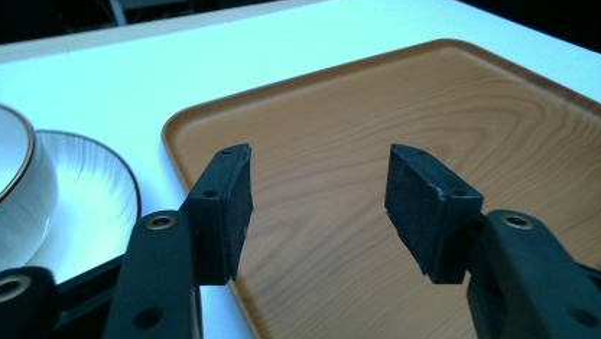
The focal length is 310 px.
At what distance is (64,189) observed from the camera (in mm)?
201

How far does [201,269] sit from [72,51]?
38.5cm

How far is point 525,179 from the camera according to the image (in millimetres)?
245

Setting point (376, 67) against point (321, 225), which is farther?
point (376, 67)

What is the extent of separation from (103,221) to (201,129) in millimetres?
105

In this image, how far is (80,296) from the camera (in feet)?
0.211

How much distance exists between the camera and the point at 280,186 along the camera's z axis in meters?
0.223

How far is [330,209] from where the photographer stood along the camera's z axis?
0.211m

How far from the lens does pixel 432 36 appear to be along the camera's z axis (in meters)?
0.433

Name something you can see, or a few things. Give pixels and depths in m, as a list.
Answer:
- bowl (10, 191): 0.123 m

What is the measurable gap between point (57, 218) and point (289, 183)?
0.147 meters

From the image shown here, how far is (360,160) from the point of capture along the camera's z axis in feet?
0.809

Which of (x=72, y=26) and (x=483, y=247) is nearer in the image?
(x=483, y=247)

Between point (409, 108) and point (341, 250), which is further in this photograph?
point (409, 108)

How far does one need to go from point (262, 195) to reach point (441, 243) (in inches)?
5.87

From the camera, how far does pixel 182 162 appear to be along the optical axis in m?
0.232

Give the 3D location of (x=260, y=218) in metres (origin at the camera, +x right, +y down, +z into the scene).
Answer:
(-0.026, 0.032, 0.203)

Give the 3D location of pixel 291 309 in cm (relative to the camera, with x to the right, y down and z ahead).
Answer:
(-0.5, 7.4, 16.5)
